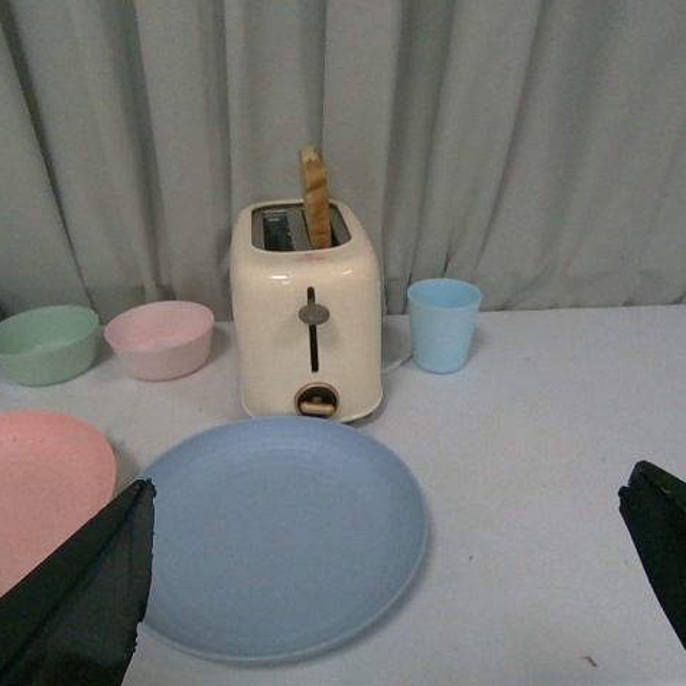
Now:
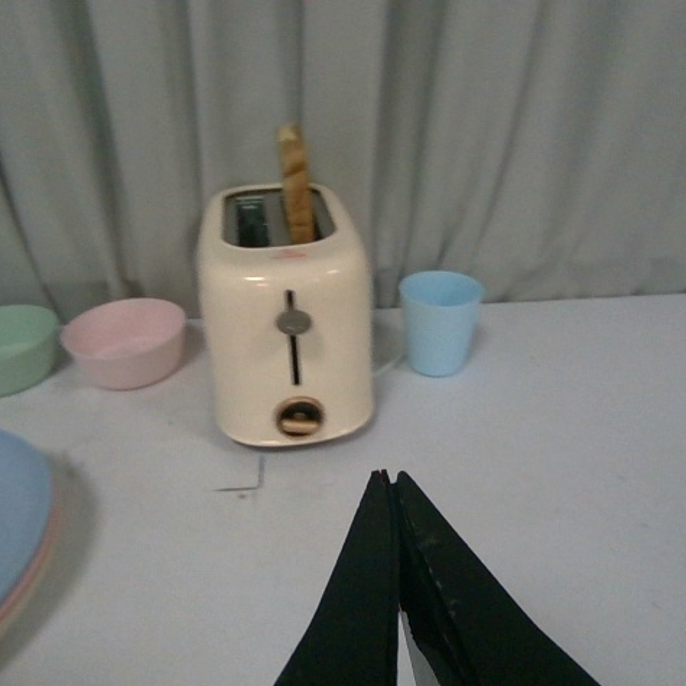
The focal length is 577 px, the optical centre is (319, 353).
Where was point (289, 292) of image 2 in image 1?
[311, 288]
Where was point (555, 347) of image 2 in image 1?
[549, 349]
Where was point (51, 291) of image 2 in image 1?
[93, 294]
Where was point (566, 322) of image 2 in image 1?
[561, 328]
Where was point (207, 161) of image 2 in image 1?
[237, 178]
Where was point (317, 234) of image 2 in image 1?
[334, 242]
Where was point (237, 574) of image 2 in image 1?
[261, 530]
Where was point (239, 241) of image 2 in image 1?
[265, 247]
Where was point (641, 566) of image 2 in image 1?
[616, 531]
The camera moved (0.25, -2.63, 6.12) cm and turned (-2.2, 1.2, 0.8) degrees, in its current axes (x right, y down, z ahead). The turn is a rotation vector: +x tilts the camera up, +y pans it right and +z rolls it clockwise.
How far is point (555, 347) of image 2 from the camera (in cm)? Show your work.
Same point in image 1: (549, 349)
Lens distortion: small
With the camera's turn undone = (549, 349) rotated by (2.2, -1.2, -0.8) degrees = (535, 324)
Disparity in y = 324 - 347 = -23 px
Pixels from centre = 324 - 353 = -29 px
Depth = (focal length × move down - pixels from centre × move ahead) / disparity = (577 × (-2.63) - (-29) × 6.12) / (-23) = (-1517.51 - (-177.48)) / (-23) = -1340.03 / (-23) = 58.3 cm
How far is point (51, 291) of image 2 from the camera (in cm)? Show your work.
Same point in image 1: (93, 294)
Lens distortion: small
With the camera's turn undone = (93, 294) rotated by (2.2, -1.2, -0.8) degrees = (77, 274)
Disparity in x = 77 - 51 = 26 px
Pixels from centre = 77 - 319 = -242 px
Depth = (focal length × move right - pixels from centre × move ahead) / disparity = (577 × 0.25 - (-242) × 6.12) / 26 = (144.25 - (-1481.04)) / 26 = 1625.29 / 26 = 62.5 cm
